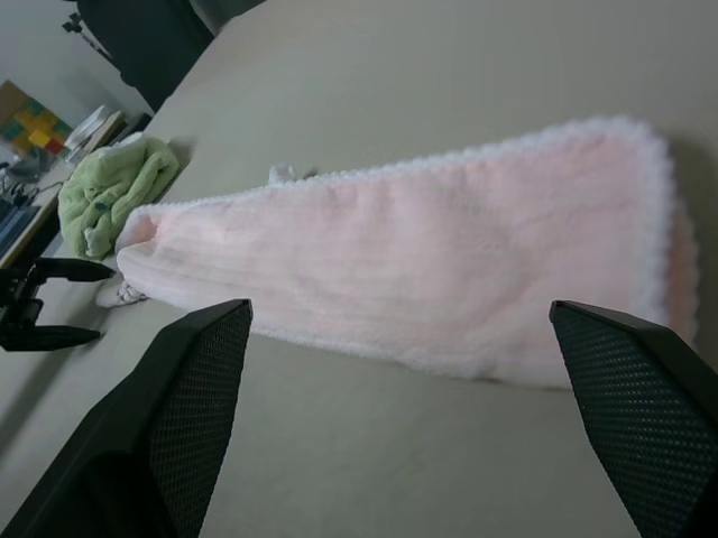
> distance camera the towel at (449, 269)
Somewhere near 19.6 centimetres.
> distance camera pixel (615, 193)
Somewhere near 16.9 centimetres.
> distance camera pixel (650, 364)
Somewhere near 6.8 centimetres.
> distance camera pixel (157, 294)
Somewhere near 34.8 centimetres.
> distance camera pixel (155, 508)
Somewhere near 5.8 centimetres.
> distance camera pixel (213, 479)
Somewhere near 7.6 centimetres.
